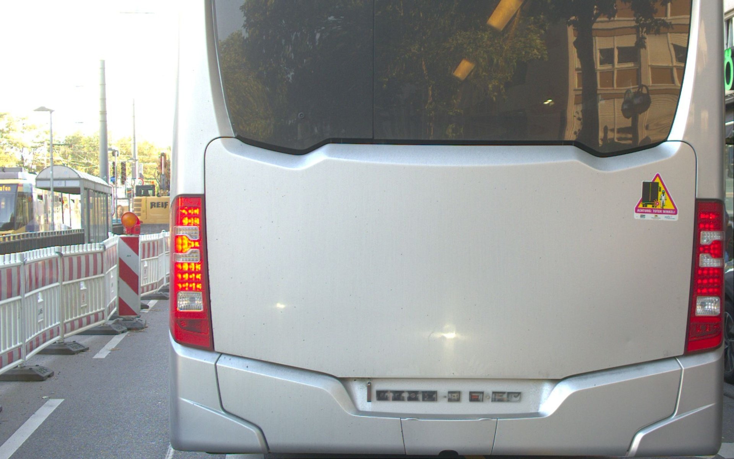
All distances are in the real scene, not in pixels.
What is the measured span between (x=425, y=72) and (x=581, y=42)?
0.69 m

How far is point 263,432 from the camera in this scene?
18.7 ft

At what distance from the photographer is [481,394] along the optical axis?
5713mm

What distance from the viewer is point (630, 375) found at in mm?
5699

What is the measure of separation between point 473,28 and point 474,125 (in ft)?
1.38

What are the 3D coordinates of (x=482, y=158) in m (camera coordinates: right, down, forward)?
(0.51, -0.28, 5.68)

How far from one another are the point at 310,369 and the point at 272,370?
0.17m

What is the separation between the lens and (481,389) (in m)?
5.71

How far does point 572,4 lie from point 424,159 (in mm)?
932

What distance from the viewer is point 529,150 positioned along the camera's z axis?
18.6ft

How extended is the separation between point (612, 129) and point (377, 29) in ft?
3.65

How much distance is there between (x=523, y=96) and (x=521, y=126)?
0.42 ft

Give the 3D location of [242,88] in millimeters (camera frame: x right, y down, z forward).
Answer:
(-531, -593, 5716)

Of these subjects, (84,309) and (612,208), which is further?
(84,309)

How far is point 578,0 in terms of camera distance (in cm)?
567

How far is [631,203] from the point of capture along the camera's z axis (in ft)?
18.7

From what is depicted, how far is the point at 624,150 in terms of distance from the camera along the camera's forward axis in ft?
18.8

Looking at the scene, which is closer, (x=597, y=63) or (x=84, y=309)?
(x=597, y=63)

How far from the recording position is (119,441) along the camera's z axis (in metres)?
8.62

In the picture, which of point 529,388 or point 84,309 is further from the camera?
point 84,309

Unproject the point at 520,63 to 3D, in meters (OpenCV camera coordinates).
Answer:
(0.67, -0.69, 5.65)
